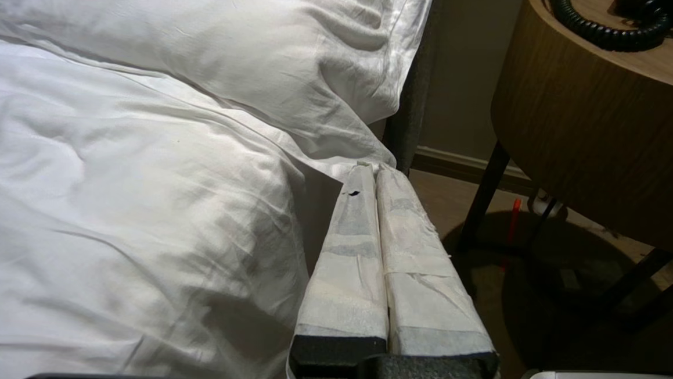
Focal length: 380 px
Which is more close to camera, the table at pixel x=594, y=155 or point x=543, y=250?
The table at pixel x=594, y=155.
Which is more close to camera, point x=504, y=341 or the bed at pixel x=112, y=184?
The bed at pixel x=112, y=184.
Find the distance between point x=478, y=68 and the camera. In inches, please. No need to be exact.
~32 in.
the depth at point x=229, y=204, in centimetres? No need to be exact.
~26 cm.
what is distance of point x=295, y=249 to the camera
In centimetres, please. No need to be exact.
~33 cm.
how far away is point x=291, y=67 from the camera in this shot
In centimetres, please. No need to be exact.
~29 cm.
